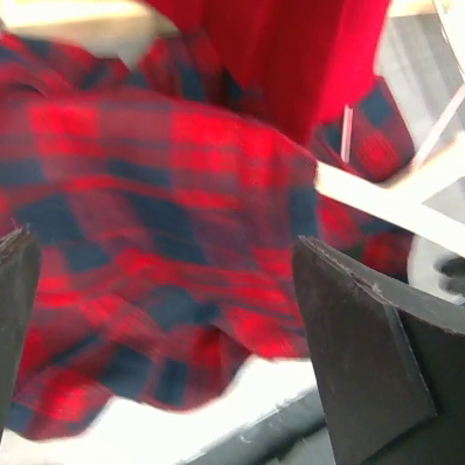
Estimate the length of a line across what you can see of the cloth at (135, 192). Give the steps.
Real size ≈ 31.0 cm
Opposite edges: (135, 68), (135, 398)
Apparent size = 398 - 68 = 330 px
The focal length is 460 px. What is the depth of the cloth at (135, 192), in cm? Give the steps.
Depth = focal length * real size / apparent size = 460 * 31.0 / 330 = 43.2 cm
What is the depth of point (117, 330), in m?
0.394
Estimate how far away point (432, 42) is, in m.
0.598
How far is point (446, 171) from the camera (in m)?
0.222
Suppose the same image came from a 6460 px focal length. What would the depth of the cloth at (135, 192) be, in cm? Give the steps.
Depth = focal length * real size / apparent size = 6460 * 31.0 / 330 = 606.8 cm
